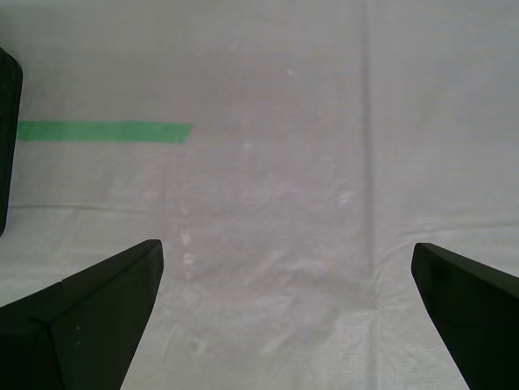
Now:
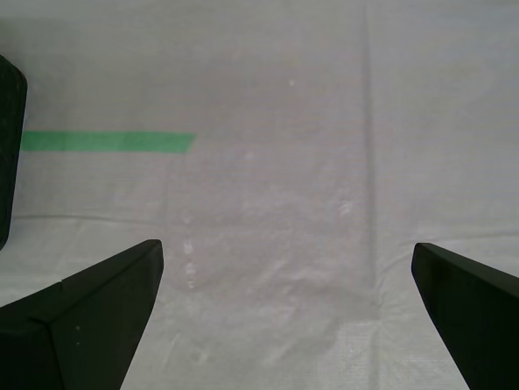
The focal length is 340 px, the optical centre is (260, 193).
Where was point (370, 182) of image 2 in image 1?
[368, 173]
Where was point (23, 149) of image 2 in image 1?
[19, 139]
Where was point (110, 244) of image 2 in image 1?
[108, 235]
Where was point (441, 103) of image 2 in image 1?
[440, 94]
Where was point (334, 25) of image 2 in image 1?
[333, 15]
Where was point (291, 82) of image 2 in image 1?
[290, 72]
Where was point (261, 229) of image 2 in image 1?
[259, 219]
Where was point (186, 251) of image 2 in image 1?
[184, 242]
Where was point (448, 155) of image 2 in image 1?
[446, 146]
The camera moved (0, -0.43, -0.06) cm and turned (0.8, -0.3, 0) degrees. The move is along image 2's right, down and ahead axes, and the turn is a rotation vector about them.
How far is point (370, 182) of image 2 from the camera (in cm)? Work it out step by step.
Match in image 1: (368, 173)
Lens distortion: small
Without the rotation = (368, 173) rotated by (-0.8, 0.3, 0) degrees = (370, 178)
Parallax in y = 178 - 182 = -4 px, too small to triangulate
Depth ~ 30.8 cm
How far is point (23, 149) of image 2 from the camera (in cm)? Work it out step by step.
Match in image 1: (19, 139)
Lens distortion: small
Without the rotation = (19, 139) rotated by (-0.8, 0.3, 0) degrees = (22, 144)
Parallax in y = 144 - 149 = -5 px, too small to triangulate
Depth ~ 30.6 cm
